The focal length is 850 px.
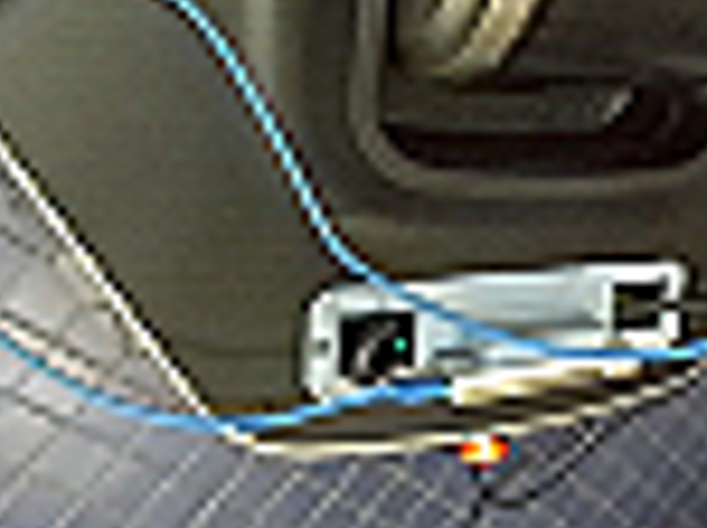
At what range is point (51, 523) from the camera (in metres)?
0.710

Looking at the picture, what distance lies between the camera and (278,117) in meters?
0.336

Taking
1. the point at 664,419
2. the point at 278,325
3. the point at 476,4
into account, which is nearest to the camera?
the point at 476,4

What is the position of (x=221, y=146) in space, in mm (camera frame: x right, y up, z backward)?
(-48, 44, -332)

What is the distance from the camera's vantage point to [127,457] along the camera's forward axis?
0.716 m

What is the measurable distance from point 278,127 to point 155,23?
5.6cm

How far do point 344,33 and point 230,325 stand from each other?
123mm

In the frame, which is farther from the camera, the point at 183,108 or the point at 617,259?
the point at 617,259

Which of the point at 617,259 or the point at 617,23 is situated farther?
the point at 617,259

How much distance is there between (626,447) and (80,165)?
2.687ft

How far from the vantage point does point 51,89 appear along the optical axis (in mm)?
305

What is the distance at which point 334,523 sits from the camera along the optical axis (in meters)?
0.826

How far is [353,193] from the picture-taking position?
1.146ft

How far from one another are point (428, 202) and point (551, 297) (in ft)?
0.294

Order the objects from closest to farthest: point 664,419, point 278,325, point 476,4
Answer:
point 476,4 < point 278,325 < point 664,419

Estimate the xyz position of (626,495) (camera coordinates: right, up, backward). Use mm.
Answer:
(337, -286, -1000)

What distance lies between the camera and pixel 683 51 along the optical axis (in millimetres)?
315

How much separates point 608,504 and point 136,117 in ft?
2.789

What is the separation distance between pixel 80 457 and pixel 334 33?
493 mm

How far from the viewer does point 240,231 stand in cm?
34.2

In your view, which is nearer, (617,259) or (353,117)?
(353,117)

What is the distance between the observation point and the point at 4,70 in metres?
0.298

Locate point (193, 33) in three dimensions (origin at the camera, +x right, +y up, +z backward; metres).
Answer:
(-0.056, 0.083, -0.321)
